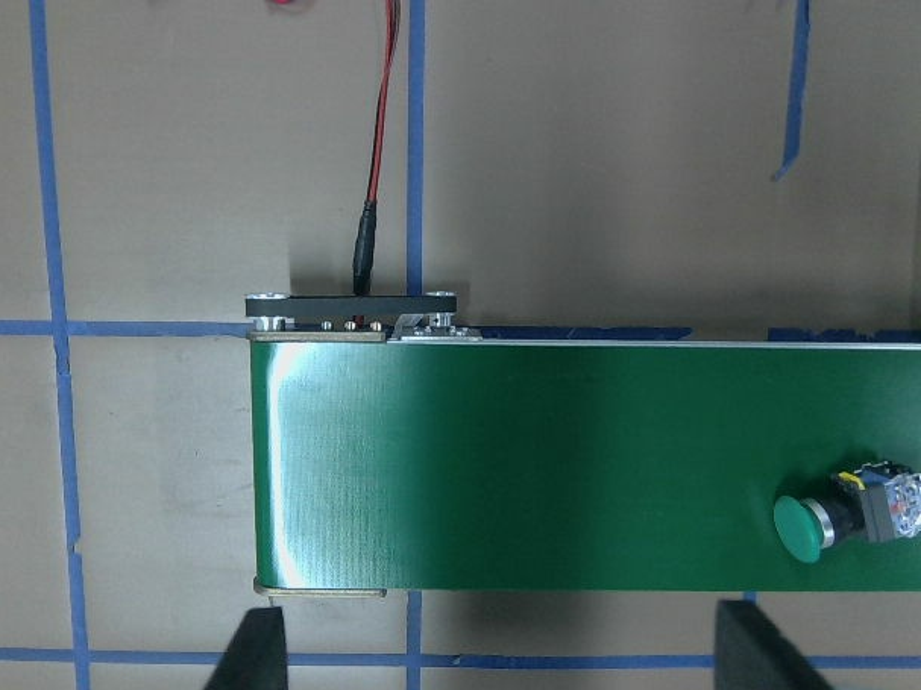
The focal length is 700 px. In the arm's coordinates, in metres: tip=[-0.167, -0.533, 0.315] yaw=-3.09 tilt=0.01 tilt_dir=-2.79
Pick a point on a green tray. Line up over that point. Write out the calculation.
Green tray: pixel (421, 466)
Going straight down, the gripper lands at: (459, 419)
Gap right in the picture: about -0.023 m
Gap up in the picture: about -0.028 m
Picture right, in the arm's axes = (cos(yaw), sin(yaw)) = (cos(-3.09), sin(-3.09)) = (-0.999, -0.052)
Picture up, in the arm's axes = (-sin(yaw), cos(yaw)) = (0.052, -0.999)
Move = gap right * picture right + gap up * picture up = -0.023 * (-0.999, -0.052) + (-0.028) * (0.052, -0.999) = (0.022, 0.029) m
New position = tip + move = (-0.167, -0.533) + (0.022, 0.029) = (-0.145, -0.504) m
Distance to move = sqrt(0.022^2 + 0.029^2) = 0.036 m
Lined up already (within 0.02 m)? 0.036 >= 0.02, so no
